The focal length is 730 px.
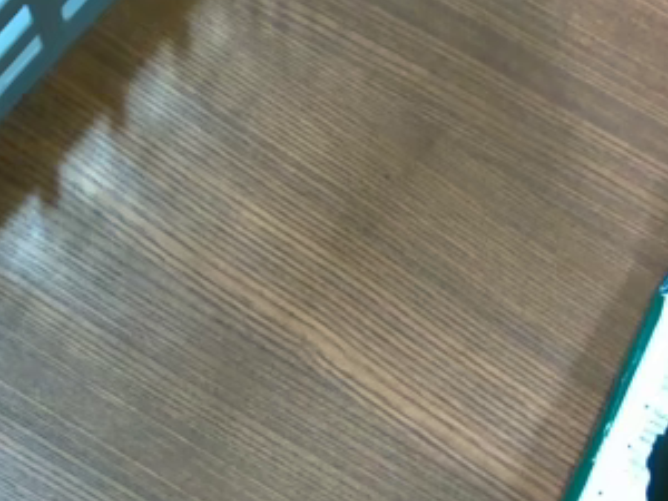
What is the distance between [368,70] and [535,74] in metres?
0.07

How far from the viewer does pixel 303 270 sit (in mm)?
261

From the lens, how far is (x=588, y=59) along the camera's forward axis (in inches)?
11.47

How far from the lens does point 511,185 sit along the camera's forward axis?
27.9cm

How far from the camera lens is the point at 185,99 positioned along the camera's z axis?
26.3 cm

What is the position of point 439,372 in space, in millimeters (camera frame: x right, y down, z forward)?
(37, 43, 265)

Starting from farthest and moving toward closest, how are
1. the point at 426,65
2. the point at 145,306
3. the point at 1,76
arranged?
the point at 426,65, the point at 145,306, the point at 1,76

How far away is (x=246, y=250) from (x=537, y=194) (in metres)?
0.11

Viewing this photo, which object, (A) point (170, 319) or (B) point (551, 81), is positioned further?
(B) point (551, 81)

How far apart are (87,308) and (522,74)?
18.6 centimetres

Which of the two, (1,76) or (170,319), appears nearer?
(1,76)

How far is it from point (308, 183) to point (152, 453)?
0.358 ft

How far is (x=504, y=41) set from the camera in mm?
286

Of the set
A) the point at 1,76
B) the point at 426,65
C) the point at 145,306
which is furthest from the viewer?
the point at 426,65

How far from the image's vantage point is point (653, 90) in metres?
0.29

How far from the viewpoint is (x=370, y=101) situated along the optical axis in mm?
274

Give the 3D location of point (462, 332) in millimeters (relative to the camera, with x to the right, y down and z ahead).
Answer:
(46, 29, 268)

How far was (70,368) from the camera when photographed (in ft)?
0.80

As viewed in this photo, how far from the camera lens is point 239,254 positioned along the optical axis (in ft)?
0.85

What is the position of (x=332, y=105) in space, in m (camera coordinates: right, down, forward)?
(-0.001, -0.055, 0.272)

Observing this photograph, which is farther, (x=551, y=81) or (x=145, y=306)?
(x=551, y=81)

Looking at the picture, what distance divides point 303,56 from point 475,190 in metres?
0.08

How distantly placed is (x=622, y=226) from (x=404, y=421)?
0.11 meters
